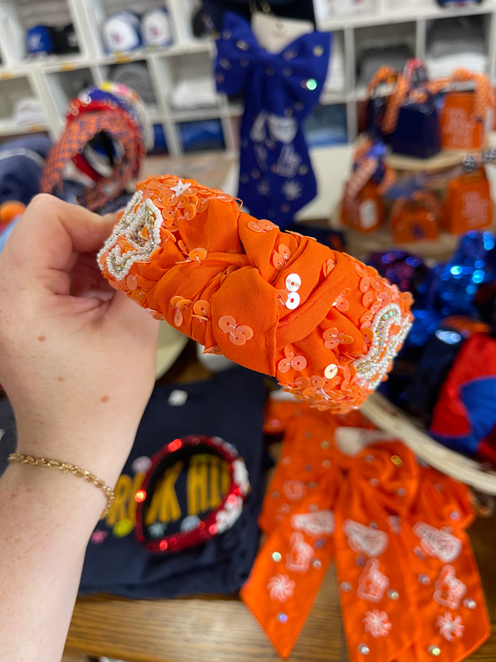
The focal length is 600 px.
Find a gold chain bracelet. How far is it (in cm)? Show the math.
Pixel: (67, 470)
Opposite edges: (11, 453), (113, 494)
Apparent span = √((113 - 11)² + (494 - 453)²) = 110 px
Actual span ≈ 7.0 cm
Distance from the camera = focal length × actual span / apparent span = 600 × 7.0 / 110 = 38.2 cm
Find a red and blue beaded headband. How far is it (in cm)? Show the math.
Pixel: (191, 523)
Opposite edges: (150, 550), (229, 444)
Apparent span = √((229 - 150)² + (550 - 444)²) = 132 px
Actual span ≈ 11.8 cm
Distance from the camera = focal length × actual span / apparent span = 600 × 11.8 / 132 = 53.6 cm
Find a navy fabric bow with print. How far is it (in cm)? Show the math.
Pixel: (273, 116)
Opposite edges: (243, 18), (283, 227)
Apparent span = √((283 - 243)² + (227 - 18)²) = 213 px
Actual span ≈ 28.0 cm
Distance from the camera = focal length × actual span / apparent span = 600 × 28.0 / 213 = 78.9 cm
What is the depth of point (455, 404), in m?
0.519
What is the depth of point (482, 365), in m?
0.522
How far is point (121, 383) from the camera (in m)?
0.415
